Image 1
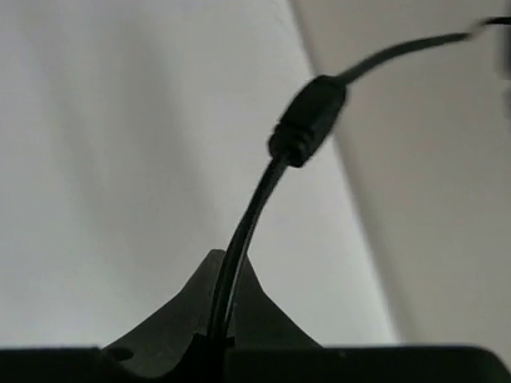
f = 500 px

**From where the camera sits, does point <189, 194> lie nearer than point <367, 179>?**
yes

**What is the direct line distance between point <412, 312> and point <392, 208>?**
5.9 in

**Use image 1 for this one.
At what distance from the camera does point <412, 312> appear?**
27.4 in

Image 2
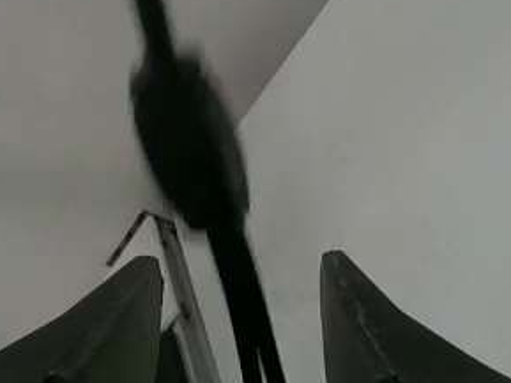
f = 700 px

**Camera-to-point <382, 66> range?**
23.6 in

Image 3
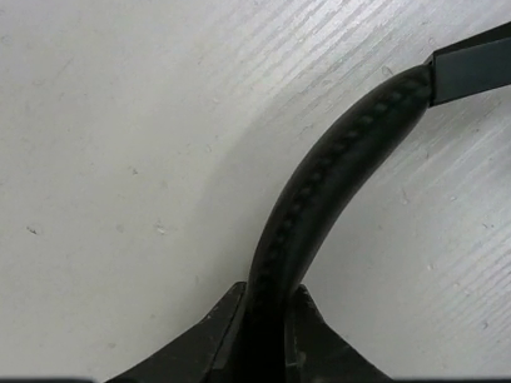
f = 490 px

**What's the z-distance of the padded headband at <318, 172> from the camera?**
4.4 in

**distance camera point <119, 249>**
6.3 in

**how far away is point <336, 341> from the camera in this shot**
3.7 in

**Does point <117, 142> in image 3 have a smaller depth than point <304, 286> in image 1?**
yes

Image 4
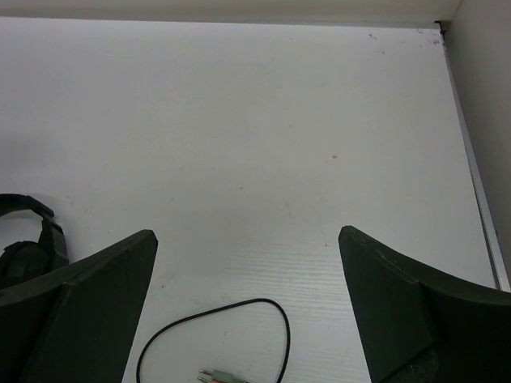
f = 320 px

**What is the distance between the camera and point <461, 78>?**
19.4 in

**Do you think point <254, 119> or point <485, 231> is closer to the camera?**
point <485, 231>

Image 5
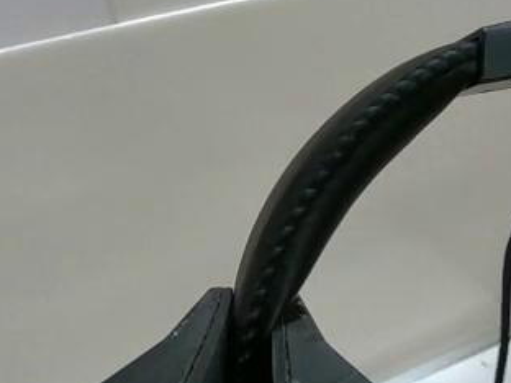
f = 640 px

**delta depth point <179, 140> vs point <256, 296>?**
18.3 in

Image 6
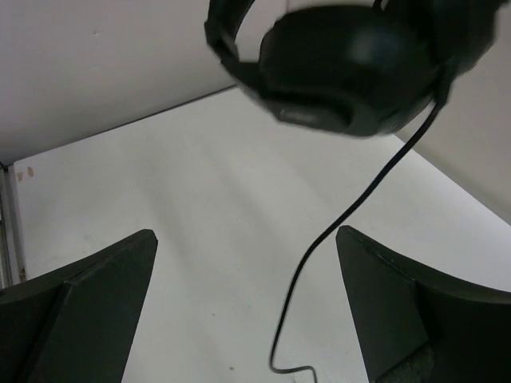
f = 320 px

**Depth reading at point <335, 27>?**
5.6 in

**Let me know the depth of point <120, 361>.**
4.3 in

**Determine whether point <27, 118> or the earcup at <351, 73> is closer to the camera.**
the earcup at <351, 73>

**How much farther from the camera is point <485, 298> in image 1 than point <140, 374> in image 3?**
20.8 in

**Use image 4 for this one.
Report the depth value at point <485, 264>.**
13.3 in

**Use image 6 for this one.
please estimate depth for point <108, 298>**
4.0 in

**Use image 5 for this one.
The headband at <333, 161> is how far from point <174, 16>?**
17.4 in

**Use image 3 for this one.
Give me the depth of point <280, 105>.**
5.8 in

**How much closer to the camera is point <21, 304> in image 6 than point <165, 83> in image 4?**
16.8 in

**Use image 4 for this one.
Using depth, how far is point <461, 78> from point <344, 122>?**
8.8 in

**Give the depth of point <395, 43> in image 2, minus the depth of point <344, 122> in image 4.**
6.4 in

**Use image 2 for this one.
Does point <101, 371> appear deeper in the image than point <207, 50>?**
no

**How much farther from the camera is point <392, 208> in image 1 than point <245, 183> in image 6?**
4.9 in

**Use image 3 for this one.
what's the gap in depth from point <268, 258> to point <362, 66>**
1.2 in

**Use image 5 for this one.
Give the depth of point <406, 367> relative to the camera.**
35.1 in

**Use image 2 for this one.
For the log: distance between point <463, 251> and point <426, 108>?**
5.2 in

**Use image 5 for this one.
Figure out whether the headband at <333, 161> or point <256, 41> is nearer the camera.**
the headband at <333, 161>

